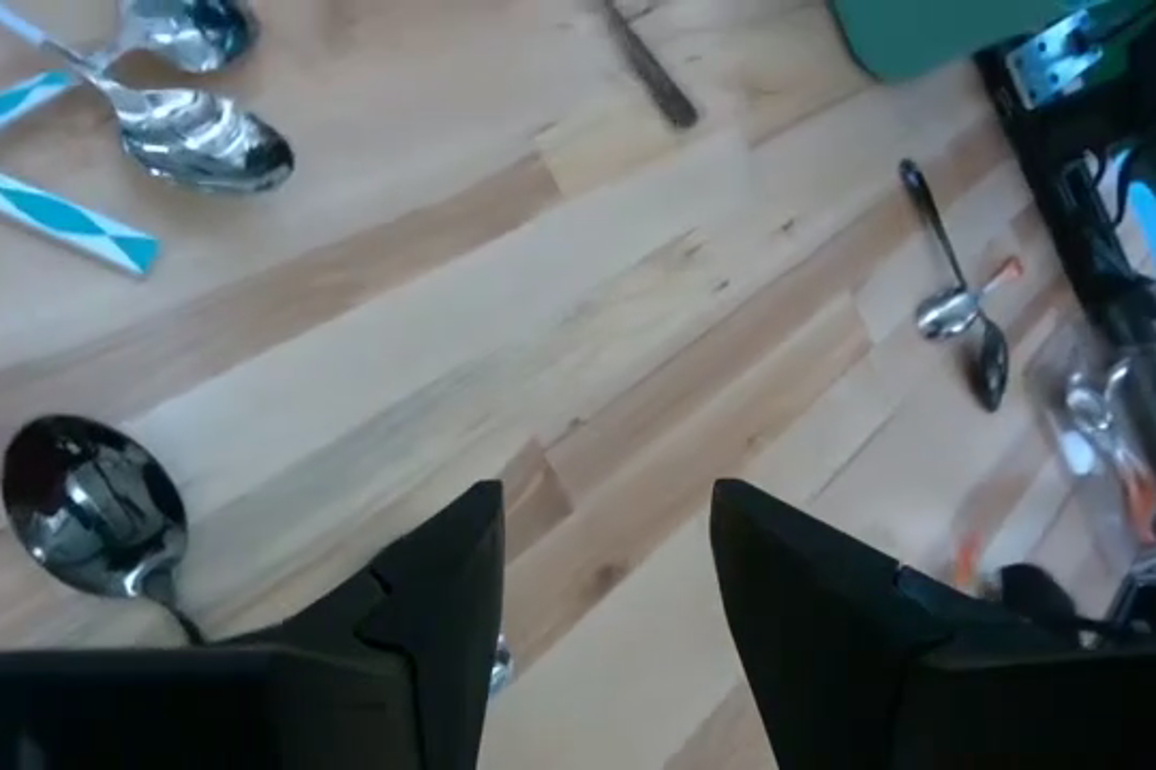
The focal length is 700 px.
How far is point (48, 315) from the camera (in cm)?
24.0
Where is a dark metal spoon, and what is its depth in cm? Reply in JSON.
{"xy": [90, 493], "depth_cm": 21.8}
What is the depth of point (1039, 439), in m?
0.557
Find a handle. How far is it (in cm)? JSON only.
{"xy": [913, 178], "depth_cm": 52.0}
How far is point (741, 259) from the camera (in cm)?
41.7
